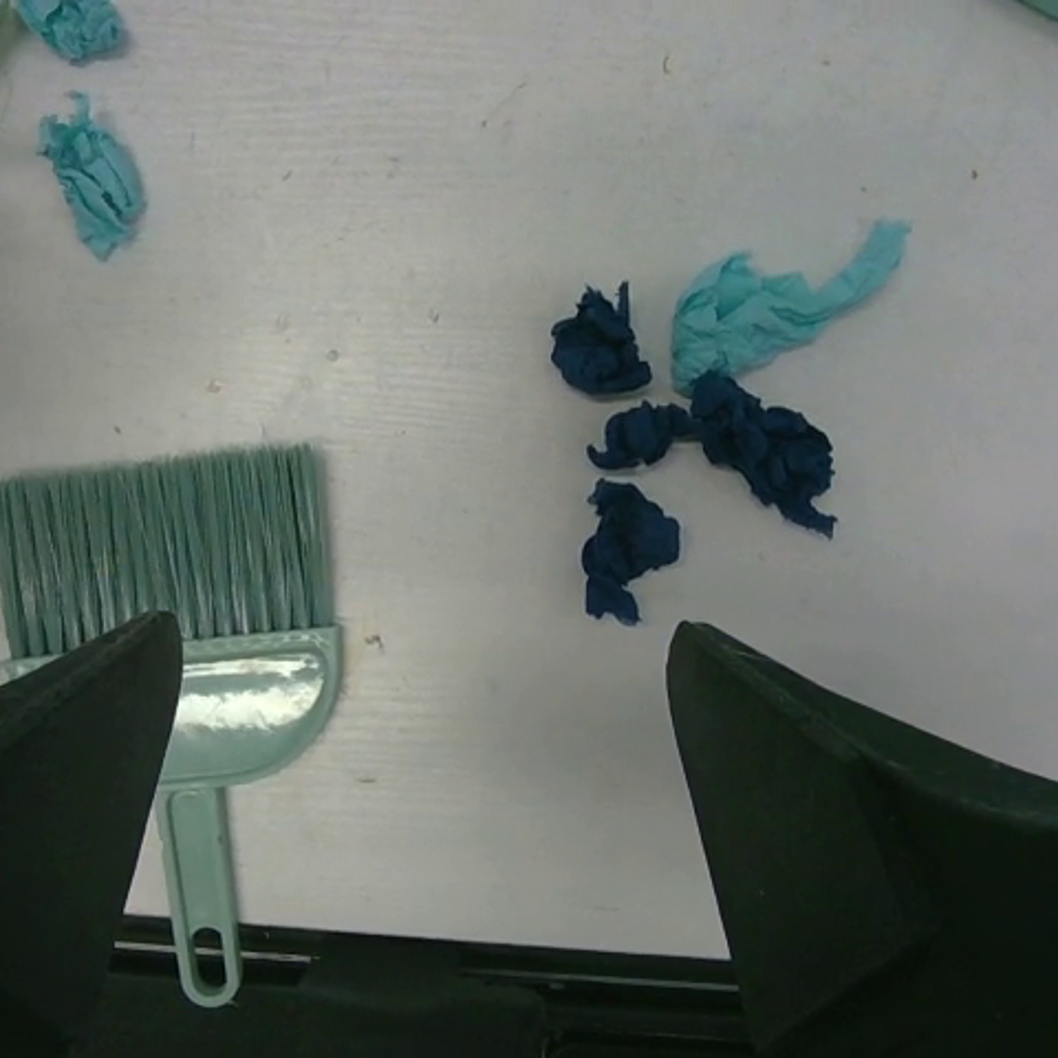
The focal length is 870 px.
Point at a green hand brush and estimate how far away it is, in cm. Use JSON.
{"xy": [203, 538], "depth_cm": 30.5}
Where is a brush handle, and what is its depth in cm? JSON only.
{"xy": [192, 821], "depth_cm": 30.9}
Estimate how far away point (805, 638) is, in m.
0.30
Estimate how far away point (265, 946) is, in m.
0.31
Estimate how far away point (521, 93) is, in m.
0.30
